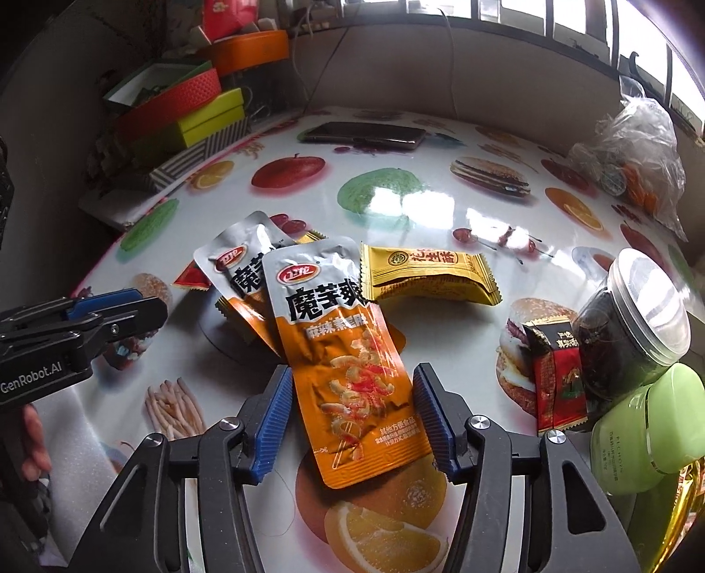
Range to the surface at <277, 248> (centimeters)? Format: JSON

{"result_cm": 14.3}

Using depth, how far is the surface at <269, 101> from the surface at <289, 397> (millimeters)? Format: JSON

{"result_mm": 628}

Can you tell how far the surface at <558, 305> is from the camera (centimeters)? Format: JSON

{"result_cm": 14.1}

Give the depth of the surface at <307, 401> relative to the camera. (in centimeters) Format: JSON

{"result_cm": 10.9}

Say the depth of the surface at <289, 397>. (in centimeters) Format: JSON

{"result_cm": 10.7}

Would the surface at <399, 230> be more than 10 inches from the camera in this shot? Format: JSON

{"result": false}

